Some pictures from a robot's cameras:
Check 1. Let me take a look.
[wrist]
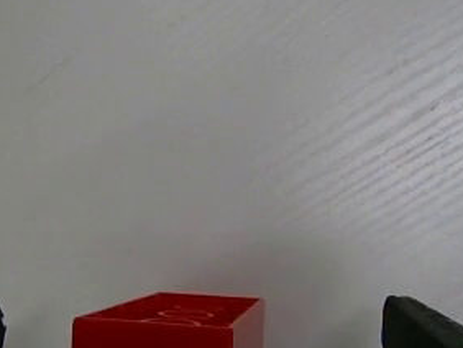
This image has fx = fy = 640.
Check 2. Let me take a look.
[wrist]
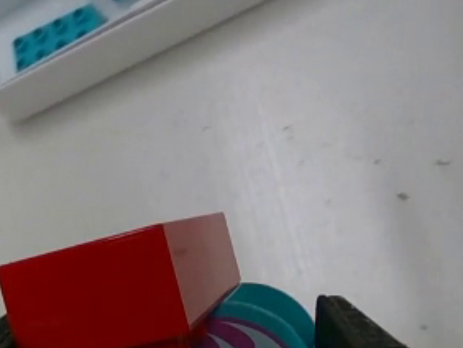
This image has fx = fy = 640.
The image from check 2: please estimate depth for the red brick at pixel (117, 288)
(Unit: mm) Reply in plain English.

About 108 mm from the camera.

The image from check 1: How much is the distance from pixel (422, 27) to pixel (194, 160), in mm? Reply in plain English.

It's about 71 mm.

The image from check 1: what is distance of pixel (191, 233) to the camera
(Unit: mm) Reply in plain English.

Close to 181 mm.

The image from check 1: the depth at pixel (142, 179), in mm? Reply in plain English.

Its depth is about 184 mm.

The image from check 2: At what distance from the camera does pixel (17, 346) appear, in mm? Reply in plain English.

Looks like 112 mm.

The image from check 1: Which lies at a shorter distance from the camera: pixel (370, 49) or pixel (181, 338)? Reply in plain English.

That would be pixel (181, 338).

